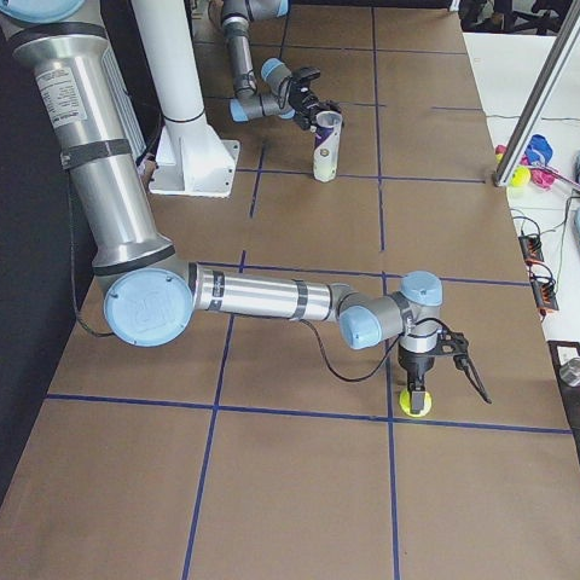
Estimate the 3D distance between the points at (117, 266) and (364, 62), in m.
1.65
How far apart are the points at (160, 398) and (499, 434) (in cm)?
77.3
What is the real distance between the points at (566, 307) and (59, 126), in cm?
133.5
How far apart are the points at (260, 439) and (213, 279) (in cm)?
40.0
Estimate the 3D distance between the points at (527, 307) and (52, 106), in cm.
114.0
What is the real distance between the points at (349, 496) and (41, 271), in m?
0.91
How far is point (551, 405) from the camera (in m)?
1.03
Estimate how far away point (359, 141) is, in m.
1.58
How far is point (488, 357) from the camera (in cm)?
110.1
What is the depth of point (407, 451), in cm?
96.8
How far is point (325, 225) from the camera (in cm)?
135.0
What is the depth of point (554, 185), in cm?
159.1
